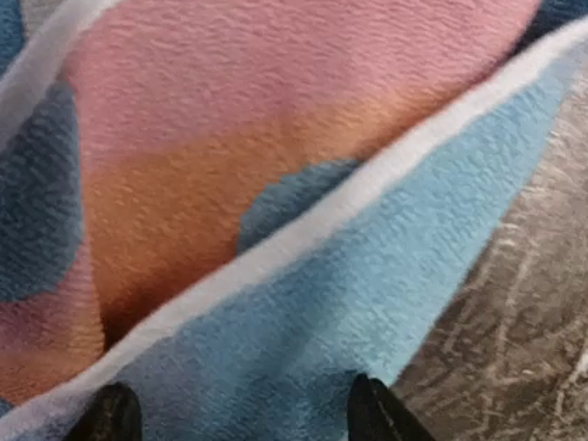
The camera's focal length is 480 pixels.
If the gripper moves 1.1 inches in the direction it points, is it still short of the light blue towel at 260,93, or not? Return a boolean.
False
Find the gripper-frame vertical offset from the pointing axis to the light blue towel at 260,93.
Up by 2.5 inches
